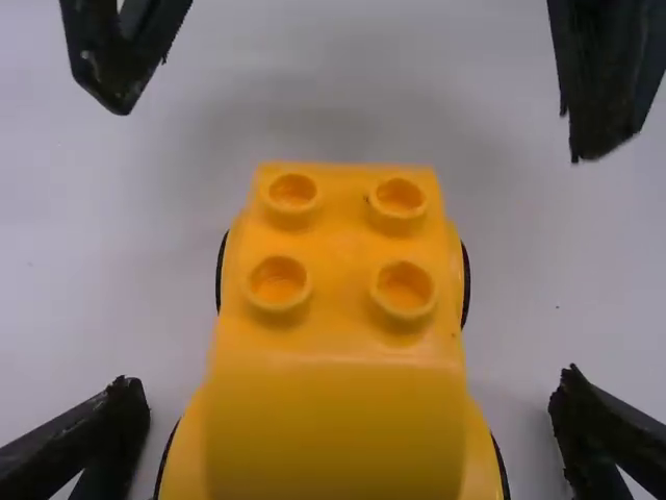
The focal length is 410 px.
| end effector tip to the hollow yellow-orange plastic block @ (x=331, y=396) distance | 0.037 m |
